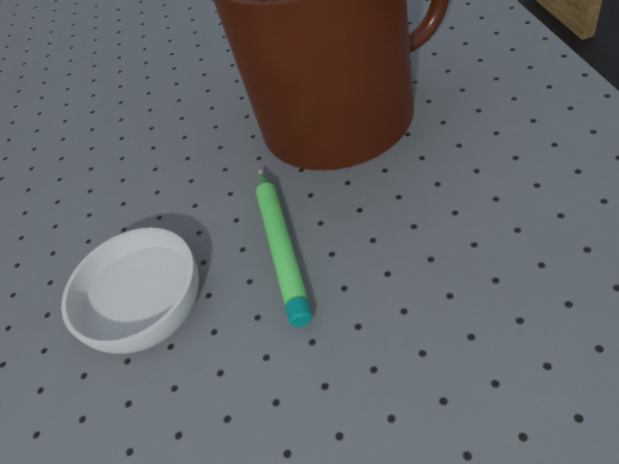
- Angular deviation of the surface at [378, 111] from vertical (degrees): 0 deg
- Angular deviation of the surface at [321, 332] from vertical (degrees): 90 deg
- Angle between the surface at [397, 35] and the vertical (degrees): 0 deg
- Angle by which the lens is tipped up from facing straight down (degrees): 40 deg
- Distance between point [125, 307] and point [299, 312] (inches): 3 inches
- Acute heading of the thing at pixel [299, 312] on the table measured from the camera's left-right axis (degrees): 76 deg
